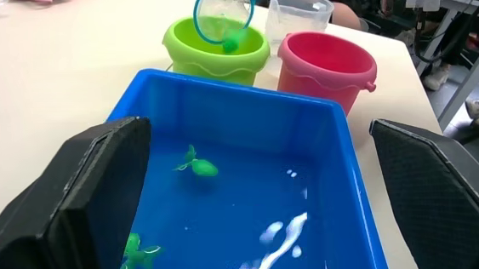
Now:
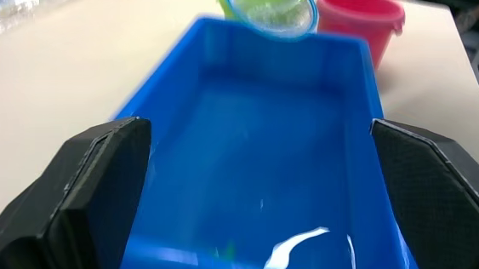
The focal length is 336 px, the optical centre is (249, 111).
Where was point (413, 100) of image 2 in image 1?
hidden
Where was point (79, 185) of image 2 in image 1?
on the gripper
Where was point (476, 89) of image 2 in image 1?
hidden
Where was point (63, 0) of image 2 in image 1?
out of view
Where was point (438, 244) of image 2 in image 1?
on the gripper
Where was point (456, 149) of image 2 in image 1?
on the gripper
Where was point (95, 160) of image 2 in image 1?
on the gripper
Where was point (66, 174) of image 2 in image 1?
on the gripper
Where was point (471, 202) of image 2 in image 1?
on the gripper
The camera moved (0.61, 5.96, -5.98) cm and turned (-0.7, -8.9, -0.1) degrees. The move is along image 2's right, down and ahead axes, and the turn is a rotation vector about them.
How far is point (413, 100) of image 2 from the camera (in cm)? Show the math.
Same point in image 1: hidden, so can't triangulate
Depth by eye ≈ 41.7 cm
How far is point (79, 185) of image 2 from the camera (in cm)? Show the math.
Same point in image 1: it moves with the camera, so can't triangulate
Depth by eye ≈ 6.1 cm
